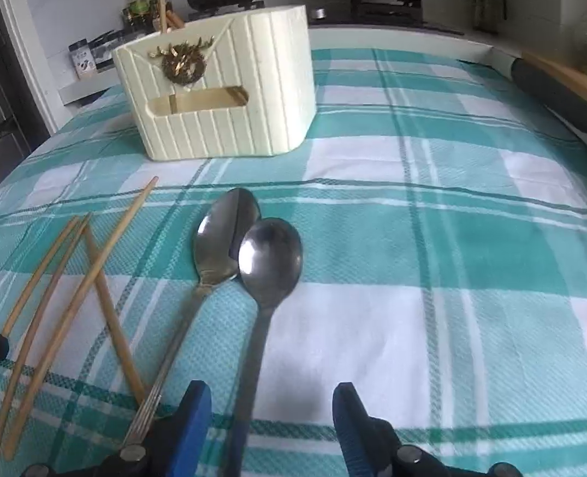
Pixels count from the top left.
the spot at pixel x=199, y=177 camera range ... 0.276 meters.
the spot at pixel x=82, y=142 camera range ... 0.430 meters.
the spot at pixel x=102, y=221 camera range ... 0.248 meters.
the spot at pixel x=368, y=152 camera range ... 0.278 meters.
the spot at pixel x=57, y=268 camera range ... 0.213 meters.
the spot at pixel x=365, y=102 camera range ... 0.372 meters.
